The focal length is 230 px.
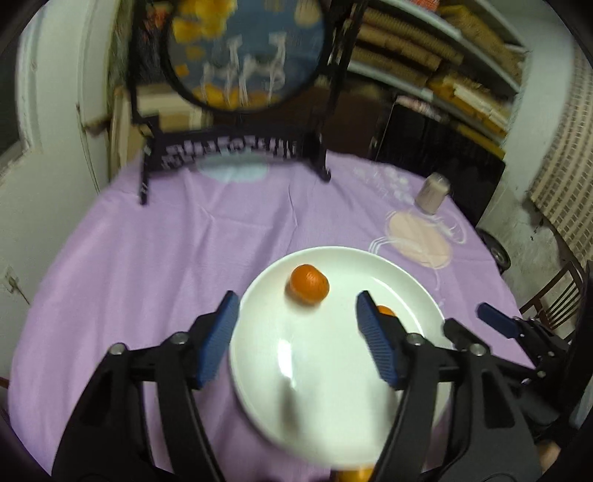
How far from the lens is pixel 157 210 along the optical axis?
321 millimetres

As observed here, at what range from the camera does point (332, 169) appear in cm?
53.5

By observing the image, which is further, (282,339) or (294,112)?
(294,112)

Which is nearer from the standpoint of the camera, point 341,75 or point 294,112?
point 341,75

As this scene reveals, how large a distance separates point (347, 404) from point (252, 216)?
0.963 ft

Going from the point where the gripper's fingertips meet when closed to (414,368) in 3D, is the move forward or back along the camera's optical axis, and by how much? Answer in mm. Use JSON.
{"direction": "back", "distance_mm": 72}

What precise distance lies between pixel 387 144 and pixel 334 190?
79.0 cm

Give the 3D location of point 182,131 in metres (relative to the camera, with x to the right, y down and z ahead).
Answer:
(-0.206, -0.186, 0.344)

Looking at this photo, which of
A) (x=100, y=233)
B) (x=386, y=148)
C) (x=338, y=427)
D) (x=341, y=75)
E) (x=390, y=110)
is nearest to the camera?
(x=338, y=427)

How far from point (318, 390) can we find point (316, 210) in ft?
0.96

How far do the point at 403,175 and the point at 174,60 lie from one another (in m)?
0.65

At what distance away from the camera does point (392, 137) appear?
101.9 cm

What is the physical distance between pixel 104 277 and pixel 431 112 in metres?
1.52

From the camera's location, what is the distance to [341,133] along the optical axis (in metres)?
1.07

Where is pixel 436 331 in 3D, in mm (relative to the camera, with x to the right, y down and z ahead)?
(178, 123, 232)

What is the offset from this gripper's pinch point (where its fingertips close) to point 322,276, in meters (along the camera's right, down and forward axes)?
(0.028, 0.009, 0.112)

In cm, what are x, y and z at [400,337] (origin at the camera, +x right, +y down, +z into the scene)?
(4.1, 4.0, 7.6)

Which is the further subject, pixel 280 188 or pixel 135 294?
pixel 280 188

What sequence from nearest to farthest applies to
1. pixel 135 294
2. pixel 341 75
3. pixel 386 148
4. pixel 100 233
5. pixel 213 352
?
pixel 213 352
pixel 135 294
pixel 100 233
pixel 341 75
pixel 386 148

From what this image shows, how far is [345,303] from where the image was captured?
0.869ft

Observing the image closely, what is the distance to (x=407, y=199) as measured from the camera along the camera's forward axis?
1.731 ft

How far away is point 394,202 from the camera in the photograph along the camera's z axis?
48.9 cm

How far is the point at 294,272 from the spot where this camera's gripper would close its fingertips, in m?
0.11

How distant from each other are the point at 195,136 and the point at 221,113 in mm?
64

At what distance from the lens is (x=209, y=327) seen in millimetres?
84

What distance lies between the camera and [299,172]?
49.3 cm

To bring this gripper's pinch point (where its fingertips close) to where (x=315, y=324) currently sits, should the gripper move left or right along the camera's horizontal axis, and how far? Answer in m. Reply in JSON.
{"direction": "right", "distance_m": 0.022}
